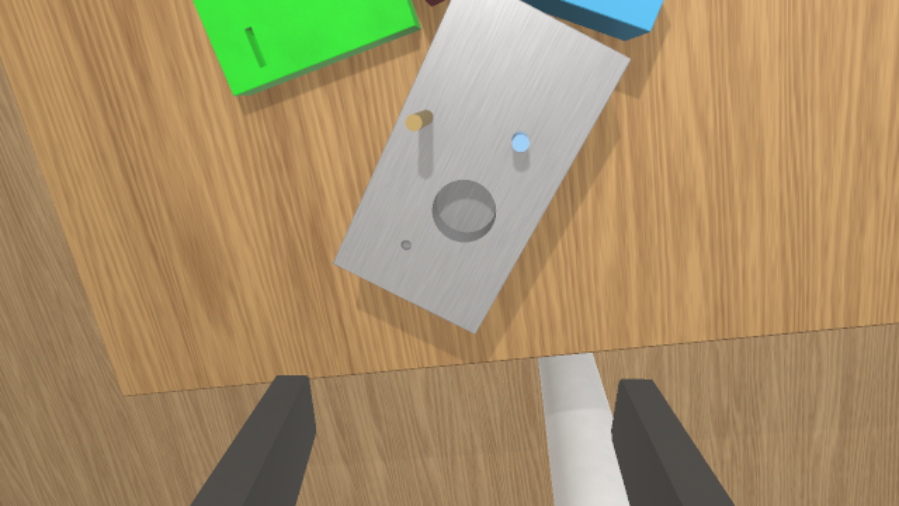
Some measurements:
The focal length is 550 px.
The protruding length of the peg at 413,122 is 42 mm.
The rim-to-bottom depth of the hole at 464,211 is 22 mm.
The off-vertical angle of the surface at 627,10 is 90 deg.
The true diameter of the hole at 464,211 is 35 mm.
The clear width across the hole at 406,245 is 6 mm.
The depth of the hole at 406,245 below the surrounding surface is 4 mm.
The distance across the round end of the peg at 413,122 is 8 mm.
